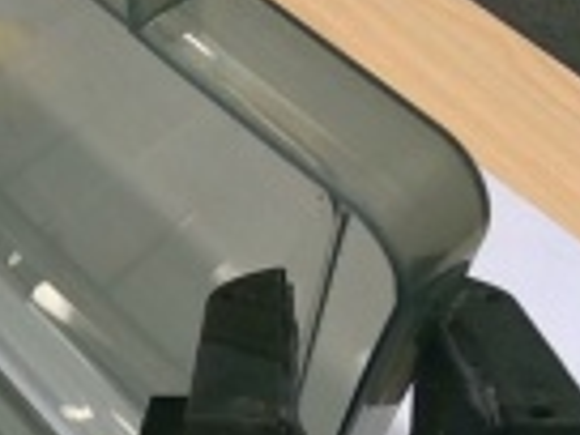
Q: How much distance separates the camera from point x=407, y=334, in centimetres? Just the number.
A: 9.2
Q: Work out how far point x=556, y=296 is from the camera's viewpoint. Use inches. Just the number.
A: 11.3
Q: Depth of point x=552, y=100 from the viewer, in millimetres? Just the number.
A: 385
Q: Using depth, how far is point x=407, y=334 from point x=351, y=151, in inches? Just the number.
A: 0.8
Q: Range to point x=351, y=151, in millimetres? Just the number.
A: 87
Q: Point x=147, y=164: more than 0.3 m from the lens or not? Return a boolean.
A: false
